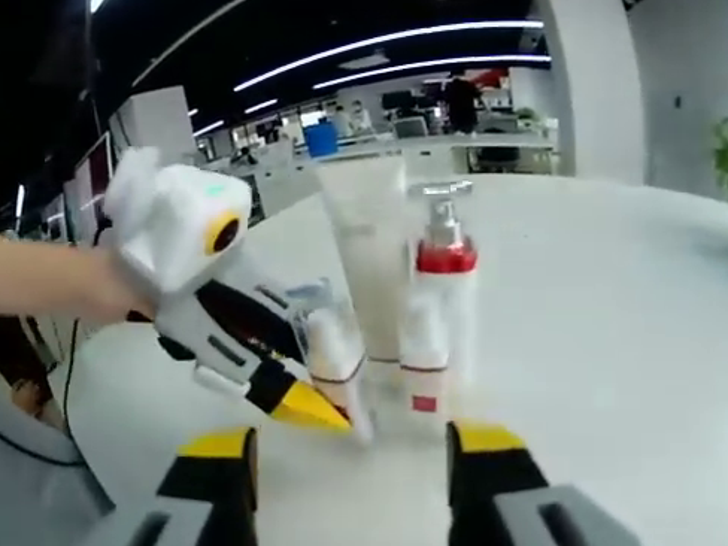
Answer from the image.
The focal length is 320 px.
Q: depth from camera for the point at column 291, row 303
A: 0.212 meters.
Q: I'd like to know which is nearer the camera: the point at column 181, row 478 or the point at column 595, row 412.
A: The point at column 181, row 478.
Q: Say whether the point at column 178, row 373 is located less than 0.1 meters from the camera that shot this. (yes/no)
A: No.
